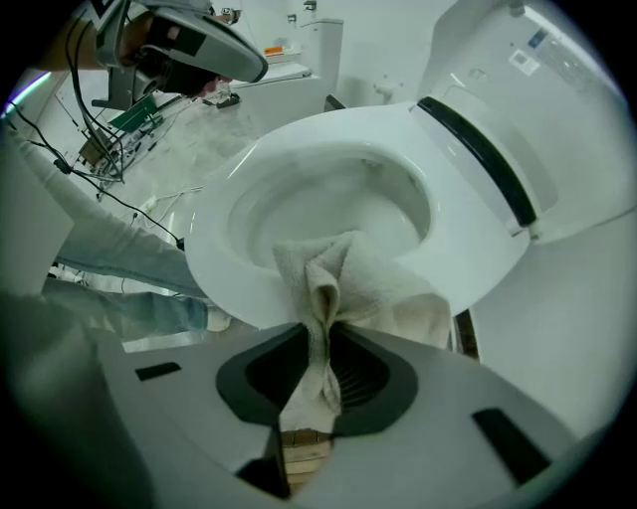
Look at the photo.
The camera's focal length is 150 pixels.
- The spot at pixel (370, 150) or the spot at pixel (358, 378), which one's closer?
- the spot at pixel (358, 378)
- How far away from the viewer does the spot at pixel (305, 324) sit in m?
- around 0.097 meters
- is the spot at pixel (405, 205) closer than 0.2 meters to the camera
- no
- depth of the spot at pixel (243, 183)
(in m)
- around 0.200 meters
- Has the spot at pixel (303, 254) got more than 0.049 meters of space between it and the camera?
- yes
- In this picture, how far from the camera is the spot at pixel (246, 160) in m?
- around 0.195 meters
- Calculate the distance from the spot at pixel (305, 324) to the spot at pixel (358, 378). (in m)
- around 0.048 meters
